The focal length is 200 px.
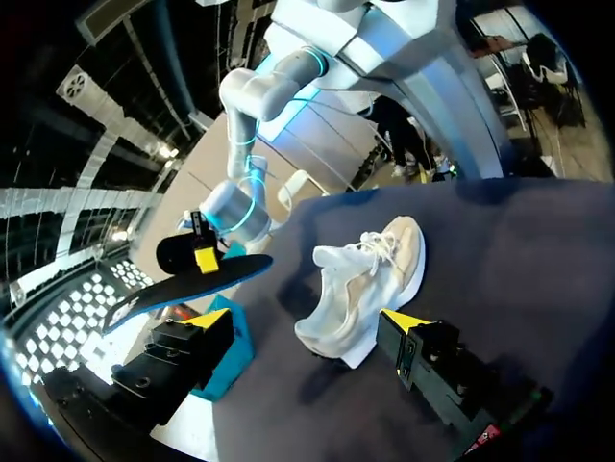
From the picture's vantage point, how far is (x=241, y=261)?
0.248 metres

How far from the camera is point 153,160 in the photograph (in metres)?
4.509

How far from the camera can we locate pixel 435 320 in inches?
9.16

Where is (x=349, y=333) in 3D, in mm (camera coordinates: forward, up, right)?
(261, -139, 62)

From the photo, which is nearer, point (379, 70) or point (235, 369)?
point (379, 70)

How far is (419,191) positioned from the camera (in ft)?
1.409

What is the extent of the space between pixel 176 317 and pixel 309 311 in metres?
4.405

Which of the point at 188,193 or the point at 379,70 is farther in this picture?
the point at 188,193

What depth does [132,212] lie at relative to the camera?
16.099 feet

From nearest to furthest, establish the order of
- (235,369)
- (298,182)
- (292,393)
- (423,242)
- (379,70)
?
(423,242), (292,393), (379,70), (235,369), (298,182)

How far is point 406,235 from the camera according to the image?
1.020 ft

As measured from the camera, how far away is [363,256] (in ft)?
0.932

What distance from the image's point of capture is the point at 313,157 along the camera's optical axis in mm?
2384

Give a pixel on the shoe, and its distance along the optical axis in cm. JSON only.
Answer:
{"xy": [370, 281], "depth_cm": 27.4}

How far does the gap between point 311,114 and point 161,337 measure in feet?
8.997

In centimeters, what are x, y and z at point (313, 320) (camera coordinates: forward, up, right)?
(31.1, -13.9, 1.3)

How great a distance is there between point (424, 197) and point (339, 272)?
0.885 feet

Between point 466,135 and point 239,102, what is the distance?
69.1 cm
